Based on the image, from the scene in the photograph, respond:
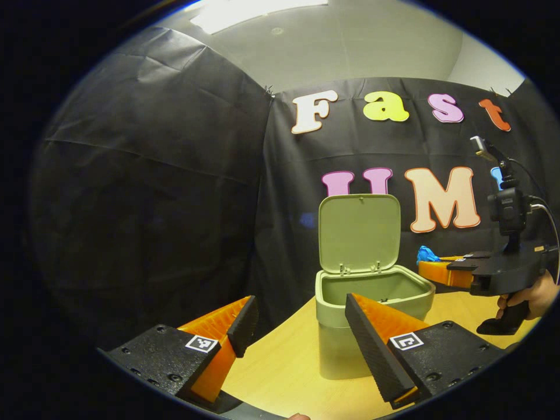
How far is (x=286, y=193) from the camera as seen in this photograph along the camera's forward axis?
0.997 metres

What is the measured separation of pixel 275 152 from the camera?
1026 mm

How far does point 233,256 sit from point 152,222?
0.423m

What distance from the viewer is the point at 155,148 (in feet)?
1.454

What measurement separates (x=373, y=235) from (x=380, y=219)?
0.151ft

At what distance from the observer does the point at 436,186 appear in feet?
1.858

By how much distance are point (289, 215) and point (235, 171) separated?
0.386m

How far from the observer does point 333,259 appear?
1.341 ft

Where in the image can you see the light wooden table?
[285,361]

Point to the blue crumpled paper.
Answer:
(427, 255)

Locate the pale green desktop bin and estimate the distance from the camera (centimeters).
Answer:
(373, 291), 38.9 centimeters

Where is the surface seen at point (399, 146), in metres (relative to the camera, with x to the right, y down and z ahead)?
(0.526, -0.333, 0.665)

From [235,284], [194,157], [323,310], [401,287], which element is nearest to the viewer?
[323,310]

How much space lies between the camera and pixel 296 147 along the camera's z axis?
0.950 m

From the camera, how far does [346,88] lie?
2.671 feet

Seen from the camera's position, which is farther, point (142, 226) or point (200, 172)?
point (200, 172)

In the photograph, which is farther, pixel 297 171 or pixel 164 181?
pixel 297 171

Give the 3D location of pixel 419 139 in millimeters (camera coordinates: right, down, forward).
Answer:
(620, -376, 614)

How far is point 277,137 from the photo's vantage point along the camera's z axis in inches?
39.89

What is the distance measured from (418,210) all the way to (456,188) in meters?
0.220
